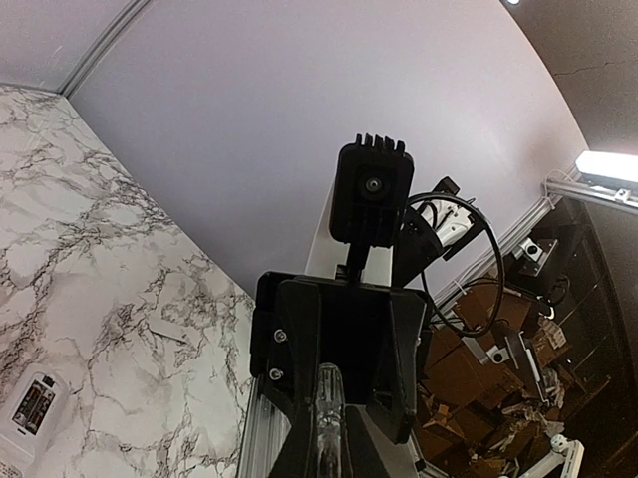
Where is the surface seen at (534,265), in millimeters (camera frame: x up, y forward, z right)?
(-49, 745, 535)

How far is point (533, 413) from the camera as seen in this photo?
249.3 cm

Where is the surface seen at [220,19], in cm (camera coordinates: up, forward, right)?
(49.4, 59.6, -22.8)

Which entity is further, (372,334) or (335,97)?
(335,97)

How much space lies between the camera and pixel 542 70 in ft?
2.166

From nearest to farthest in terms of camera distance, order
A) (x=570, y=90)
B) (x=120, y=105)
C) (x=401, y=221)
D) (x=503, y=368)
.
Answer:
(x=401, y=221), (x=120, y=105), (x=570, y=90), (x=503, y=368)

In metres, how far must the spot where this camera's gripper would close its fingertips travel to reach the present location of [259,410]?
0.409

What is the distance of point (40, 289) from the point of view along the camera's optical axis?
0.267 metres

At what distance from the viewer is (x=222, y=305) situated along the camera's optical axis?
0.592 m

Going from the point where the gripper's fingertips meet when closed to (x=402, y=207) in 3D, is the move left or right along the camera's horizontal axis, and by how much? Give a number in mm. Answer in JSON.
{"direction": "right", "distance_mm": 36}

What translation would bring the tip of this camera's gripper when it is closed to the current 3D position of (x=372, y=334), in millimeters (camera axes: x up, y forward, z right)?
(6, 83, 24)

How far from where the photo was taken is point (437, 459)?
2.255m

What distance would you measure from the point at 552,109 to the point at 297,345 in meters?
0.915

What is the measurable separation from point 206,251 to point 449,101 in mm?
642

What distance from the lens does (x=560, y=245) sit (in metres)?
0.691

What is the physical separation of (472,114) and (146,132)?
0.738 metres

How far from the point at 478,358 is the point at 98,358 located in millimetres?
854

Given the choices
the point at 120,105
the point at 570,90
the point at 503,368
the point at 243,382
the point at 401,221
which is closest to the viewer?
the point at 401,221

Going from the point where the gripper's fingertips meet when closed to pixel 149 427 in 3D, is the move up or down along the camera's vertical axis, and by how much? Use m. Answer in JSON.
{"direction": "down", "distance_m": 0.130}

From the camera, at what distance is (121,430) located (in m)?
0.244

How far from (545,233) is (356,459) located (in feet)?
3.042

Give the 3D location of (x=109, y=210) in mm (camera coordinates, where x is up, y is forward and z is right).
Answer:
(59, 475, -356)

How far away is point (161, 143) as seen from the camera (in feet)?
2.151

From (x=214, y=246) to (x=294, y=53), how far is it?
45.6cm

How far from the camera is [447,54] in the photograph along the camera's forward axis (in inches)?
25.43

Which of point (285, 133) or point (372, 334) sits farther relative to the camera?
point (285, 133)
